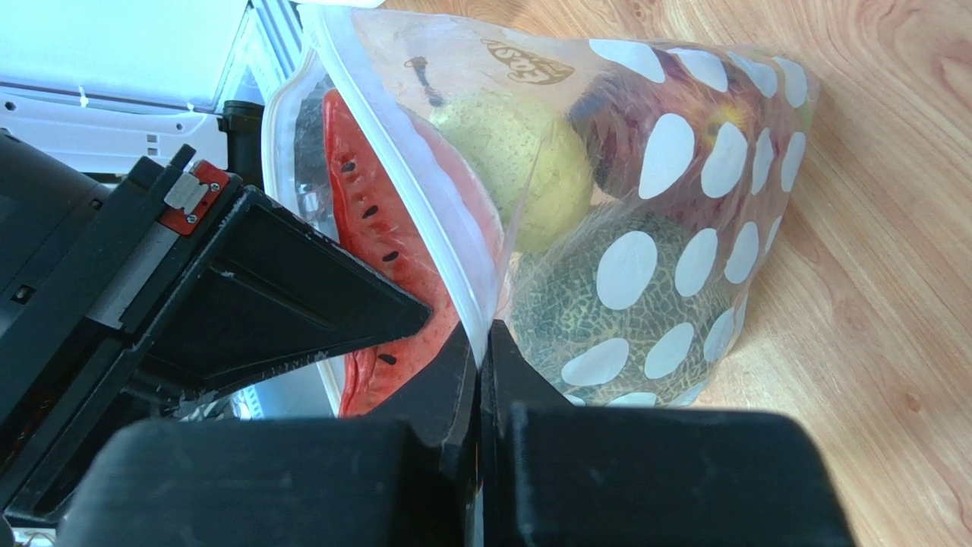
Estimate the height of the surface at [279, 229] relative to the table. ~0.259 m
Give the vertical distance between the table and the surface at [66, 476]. ~0.312 m
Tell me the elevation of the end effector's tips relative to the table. ~0.219 m
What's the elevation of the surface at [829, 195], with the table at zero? ~0.000 m
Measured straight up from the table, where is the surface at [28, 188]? ~0.312 m
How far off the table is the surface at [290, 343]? ~0.254 m
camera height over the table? ~0.326 m
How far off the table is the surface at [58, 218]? ~0.307 m
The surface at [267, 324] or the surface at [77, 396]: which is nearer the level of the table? The surface at [267, 324]
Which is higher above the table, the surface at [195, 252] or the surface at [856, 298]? The surface at [195, 252]
